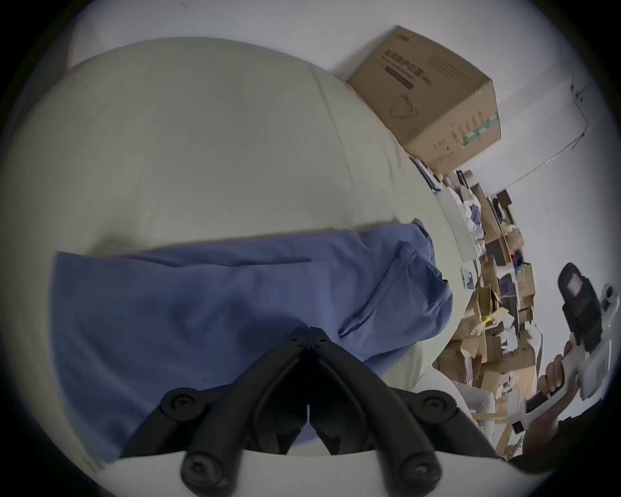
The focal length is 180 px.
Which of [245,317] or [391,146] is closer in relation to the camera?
[245,317]

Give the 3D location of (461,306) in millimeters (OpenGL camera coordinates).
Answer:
(414, -157, -380)

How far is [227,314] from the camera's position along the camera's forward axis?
11.8cm

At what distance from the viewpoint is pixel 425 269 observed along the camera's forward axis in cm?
21.1

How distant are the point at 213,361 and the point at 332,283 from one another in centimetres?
12.3

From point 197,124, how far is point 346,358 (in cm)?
25.7

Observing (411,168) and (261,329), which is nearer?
(261,329)

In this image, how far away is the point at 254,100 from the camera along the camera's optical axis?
0.223 metres

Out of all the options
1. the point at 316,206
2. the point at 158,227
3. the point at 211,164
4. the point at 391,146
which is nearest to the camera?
the point at 158,227

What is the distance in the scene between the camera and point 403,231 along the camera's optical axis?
23.6 cm

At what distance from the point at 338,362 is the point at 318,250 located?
0.117 meters

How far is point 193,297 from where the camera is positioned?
0.108 metres

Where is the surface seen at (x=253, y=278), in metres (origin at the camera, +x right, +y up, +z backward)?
(-0.044, -0.022, -0.136)

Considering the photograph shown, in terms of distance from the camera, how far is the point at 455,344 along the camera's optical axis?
0.907 metres

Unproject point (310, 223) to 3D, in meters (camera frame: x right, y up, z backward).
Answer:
(-0.001, 0.027, -0.185)

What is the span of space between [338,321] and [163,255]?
15.8cm

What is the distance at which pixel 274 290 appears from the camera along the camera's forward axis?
0.458 ft

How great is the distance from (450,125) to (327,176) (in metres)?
0.669

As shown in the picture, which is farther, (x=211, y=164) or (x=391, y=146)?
(x=391, y=146)

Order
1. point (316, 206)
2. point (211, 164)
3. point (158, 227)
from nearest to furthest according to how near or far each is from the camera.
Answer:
point (158, 227) < point (211, 164) < point (316, 206)

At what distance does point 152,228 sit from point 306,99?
39.1 centimetres

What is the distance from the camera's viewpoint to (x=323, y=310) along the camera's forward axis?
153mm

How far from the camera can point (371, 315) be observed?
181mm
